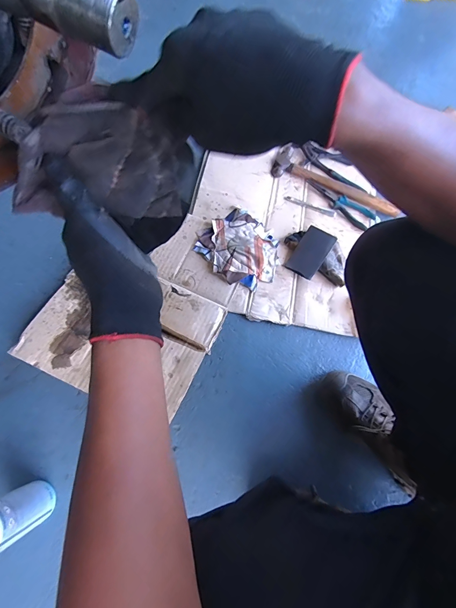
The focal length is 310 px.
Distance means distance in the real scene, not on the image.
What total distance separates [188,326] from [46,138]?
41.7cm

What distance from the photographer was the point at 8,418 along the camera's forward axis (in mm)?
559

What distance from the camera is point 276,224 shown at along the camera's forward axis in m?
0.767

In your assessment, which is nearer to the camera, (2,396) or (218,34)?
(218,34)

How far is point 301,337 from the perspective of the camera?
66.4 cm

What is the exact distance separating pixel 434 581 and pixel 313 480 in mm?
310

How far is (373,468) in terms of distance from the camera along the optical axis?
59.2cm

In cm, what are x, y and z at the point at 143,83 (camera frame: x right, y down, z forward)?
(-6.6, -17.3, 24.1)

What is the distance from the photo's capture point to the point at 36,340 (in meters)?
0.579

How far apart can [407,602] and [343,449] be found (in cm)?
34.4

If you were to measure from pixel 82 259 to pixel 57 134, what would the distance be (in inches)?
4.43

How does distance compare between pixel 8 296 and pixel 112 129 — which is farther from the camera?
pixel 8 296

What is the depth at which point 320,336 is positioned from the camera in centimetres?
67.2

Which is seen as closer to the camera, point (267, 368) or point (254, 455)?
point (254, 455)

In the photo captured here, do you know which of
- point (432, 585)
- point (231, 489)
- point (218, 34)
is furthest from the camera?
point (231, 489)

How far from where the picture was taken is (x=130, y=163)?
278 mm

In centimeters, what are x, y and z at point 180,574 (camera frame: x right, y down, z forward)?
(-2.8, 16.2, 18.2)

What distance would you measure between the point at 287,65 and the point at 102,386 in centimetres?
25.0

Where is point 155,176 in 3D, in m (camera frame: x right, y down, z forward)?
(-0.067, -0.119, 0.287)

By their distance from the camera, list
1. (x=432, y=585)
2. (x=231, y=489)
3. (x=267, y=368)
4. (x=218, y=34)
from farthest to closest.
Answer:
(x=267, y=368), (x=231, y=489), (x=432, y=585), (x=218, y=34)

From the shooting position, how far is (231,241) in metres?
0.682

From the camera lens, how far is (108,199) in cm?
28.1

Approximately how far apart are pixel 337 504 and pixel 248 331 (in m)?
0.358
